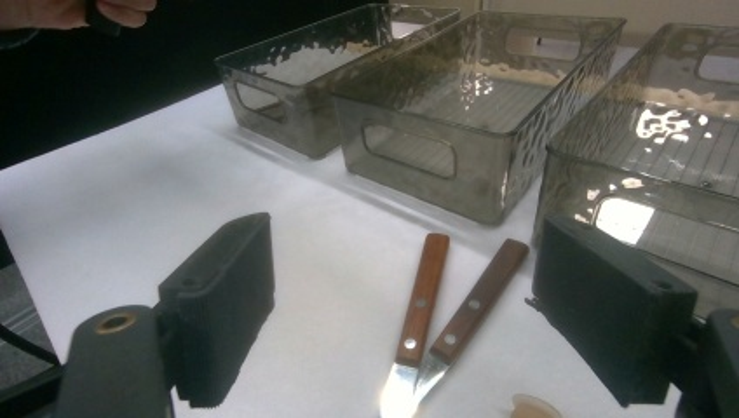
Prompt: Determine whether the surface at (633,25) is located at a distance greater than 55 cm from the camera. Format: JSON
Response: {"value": true}

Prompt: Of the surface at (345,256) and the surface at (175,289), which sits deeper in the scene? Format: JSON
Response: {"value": "surface at (345,256)"}

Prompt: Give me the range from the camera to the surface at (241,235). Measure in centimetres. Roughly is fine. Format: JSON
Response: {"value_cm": 8}

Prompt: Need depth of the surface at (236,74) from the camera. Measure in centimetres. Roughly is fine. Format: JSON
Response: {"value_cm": 38}

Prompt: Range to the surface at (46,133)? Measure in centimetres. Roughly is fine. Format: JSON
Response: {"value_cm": 52}

